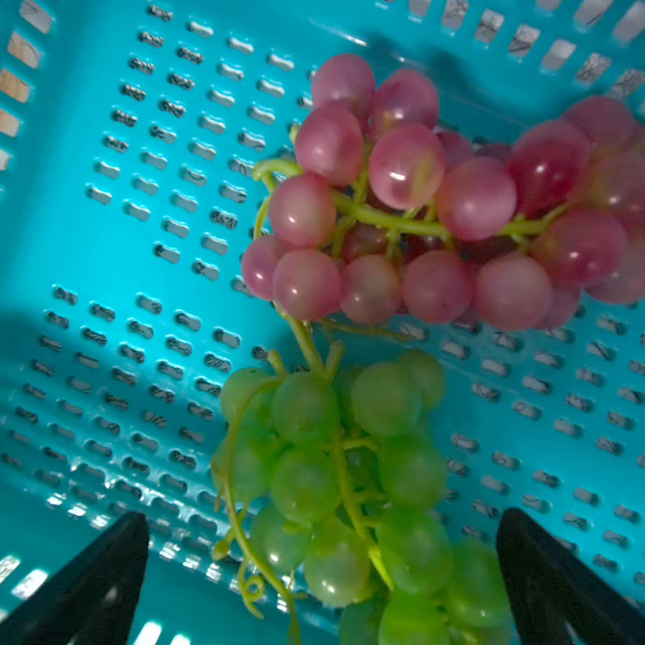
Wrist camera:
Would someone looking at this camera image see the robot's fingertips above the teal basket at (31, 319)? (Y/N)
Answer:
N
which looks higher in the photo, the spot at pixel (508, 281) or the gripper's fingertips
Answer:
the spot at pixel (508, 281)
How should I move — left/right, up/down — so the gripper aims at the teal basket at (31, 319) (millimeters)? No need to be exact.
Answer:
108 mm to the left, 29 mm up
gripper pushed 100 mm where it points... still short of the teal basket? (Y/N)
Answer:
N
